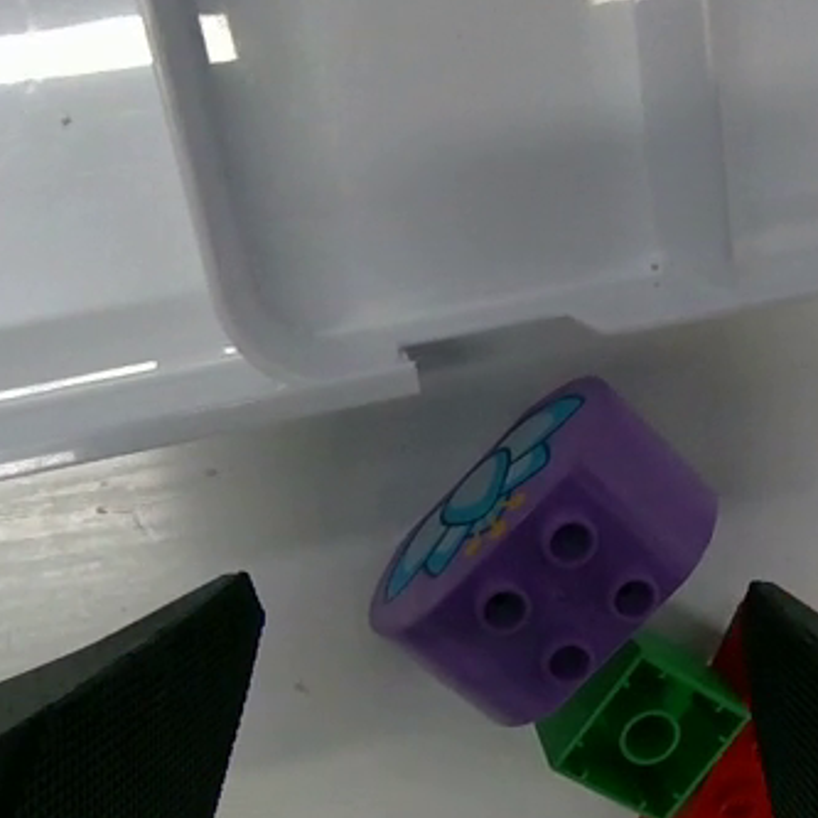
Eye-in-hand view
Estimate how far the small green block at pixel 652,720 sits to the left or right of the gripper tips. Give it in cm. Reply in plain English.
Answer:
The side offset from the fingertips to the small green block at pixel 652,720 works out to 3.1 cm right.
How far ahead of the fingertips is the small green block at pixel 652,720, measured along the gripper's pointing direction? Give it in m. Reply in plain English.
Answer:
Depth-wise, along the approach, the small green block at pixel 652,720 lies in front of the fingers by 0.010 m.
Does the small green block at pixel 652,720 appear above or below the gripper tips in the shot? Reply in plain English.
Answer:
In the shot, the small green block at pixel 652,720 is below the gripper tips.
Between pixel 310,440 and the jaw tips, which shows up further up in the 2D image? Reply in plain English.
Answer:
Pixel 310,440 is further up in the 2D image.
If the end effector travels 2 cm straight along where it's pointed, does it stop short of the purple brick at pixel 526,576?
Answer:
nope
